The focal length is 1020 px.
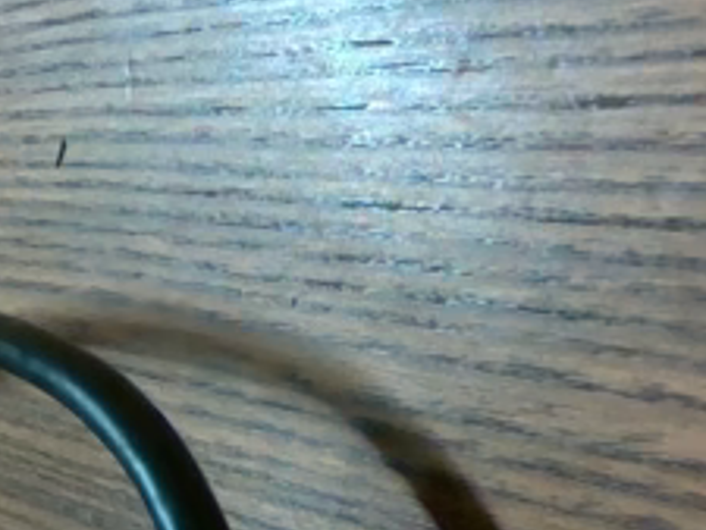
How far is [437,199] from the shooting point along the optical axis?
0.307 ft

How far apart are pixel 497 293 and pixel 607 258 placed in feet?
0.034

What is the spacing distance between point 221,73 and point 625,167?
0.142 ft

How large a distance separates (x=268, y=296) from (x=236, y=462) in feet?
0.065

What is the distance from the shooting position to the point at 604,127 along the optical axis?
84 millimetres

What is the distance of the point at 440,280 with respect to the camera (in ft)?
0.309

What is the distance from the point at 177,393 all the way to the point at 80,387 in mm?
19

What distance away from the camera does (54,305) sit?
0.413 ft

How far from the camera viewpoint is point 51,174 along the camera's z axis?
12.3 cm

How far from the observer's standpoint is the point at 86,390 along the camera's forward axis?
0.319ft

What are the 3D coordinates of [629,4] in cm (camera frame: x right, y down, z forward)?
(2.1, -2.0, 8.2)

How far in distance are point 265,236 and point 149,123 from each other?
20 mm

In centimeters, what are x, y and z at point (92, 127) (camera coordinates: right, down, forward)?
(-3.1, -1.6, 11.8)

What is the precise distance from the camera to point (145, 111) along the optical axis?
11.3 centimetres

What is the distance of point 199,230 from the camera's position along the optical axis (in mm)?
110

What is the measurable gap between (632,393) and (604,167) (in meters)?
0.018

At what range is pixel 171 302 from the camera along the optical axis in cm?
11.4

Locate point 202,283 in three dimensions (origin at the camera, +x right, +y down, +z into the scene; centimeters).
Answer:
(-1.7, 0.2, 11.1)
